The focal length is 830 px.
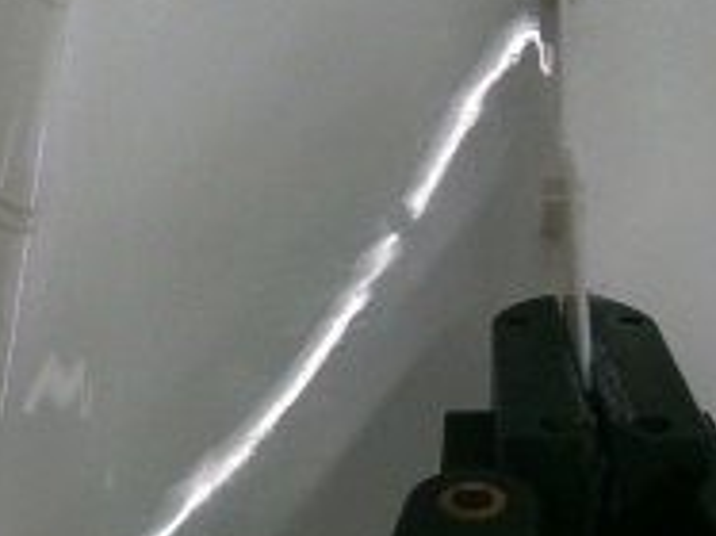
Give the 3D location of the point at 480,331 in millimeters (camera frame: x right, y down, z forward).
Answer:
(21, 11, 142)

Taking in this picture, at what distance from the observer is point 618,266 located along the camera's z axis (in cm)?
14.3

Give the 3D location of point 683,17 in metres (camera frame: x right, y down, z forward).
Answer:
(0.063, -0.049, 0.156)

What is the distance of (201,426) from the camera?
144mm

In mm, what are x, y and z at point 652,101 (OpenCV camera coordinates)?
(56, -32, 153)

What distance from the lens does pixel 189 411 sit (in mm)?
146

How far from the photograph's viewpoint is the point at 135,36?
0.172 metres

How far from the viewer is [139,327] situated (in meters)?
0.153

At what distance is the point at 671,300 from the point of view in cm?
13.9

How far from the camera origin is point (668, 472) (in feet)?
0.245

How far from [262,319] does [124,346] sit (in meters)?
0.024

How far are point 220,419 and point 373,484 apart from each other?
29mm

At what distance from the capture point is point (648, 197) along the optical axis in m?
0.147

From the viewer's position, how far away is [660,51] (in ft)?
0.511
